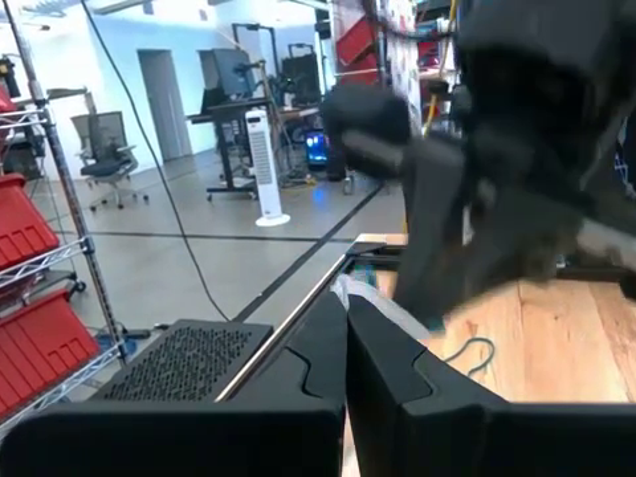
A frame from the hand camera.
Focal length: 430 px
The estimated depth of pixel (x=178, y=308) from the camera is 92.5 in.
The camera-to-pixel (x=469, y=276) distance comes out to 6.9 in.
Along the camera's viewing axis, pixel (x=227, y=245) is 127.5 in out.
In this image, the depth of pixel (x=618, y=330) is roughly 20.1 in.
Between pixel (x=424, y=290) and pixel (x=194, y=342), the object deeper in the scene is pixel (x=194, y=342).
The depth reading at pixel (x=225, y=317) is 85.6 in.
